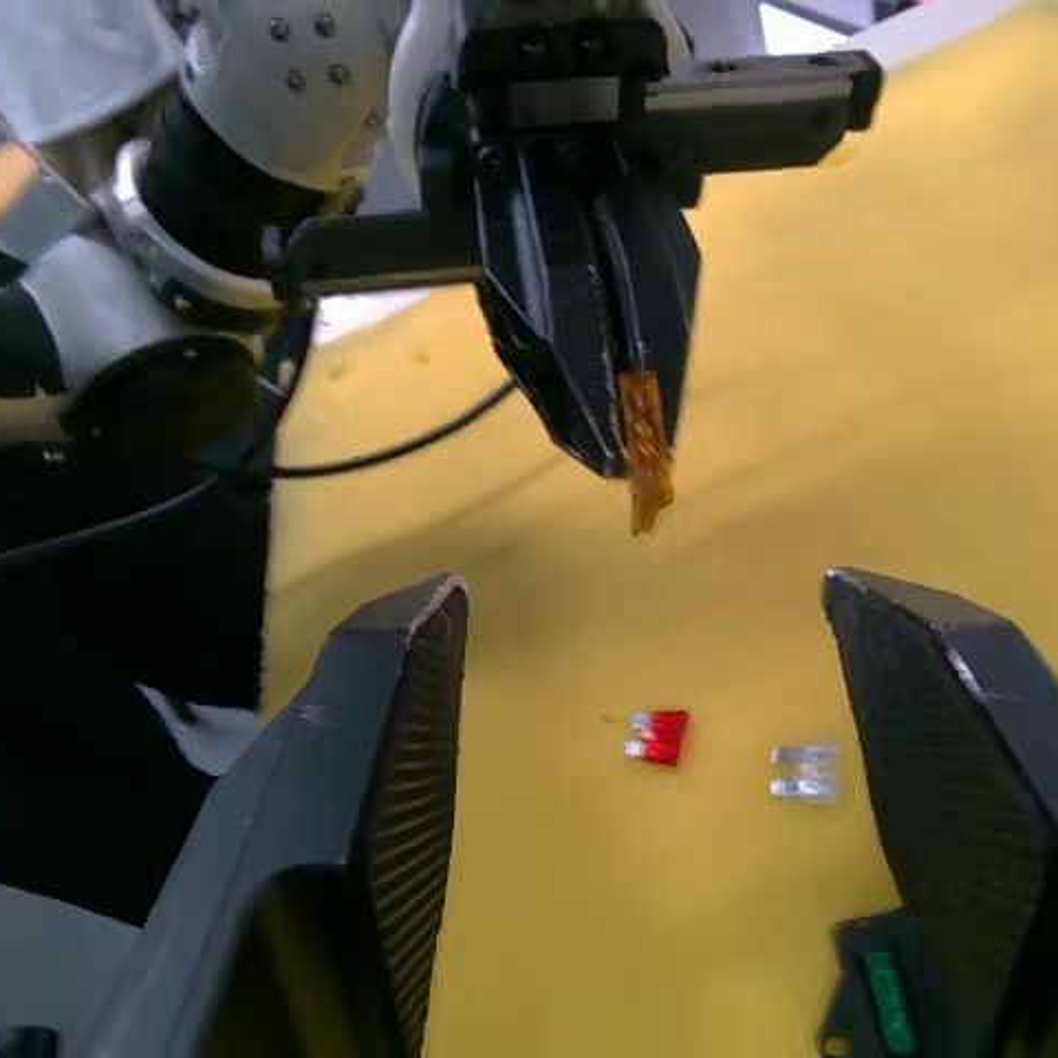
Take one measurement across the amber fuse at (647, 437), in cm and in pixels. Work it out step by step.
Real size ~ 2.1 cm
Edges: (642, 372), (654, 523)
Size in pixels = sqrt((654 - 642)**2 + (523 - 372)**2) = 151 px
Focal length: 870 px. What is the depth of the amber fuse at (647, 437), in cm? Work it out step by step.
Depth = focal length * real size / size in pixels = 870 * 2.1 / 151 = 12.1 cm
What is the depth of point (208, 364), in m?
0.291
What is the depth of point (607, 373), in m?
0.124
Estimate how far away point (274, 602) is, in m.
0.391
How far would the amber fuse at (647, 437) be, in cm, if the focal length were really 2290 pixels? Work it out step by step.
Depth = focal length * real size / size in pixels = 2290 * 2.1 / 151 = 31.8 cm
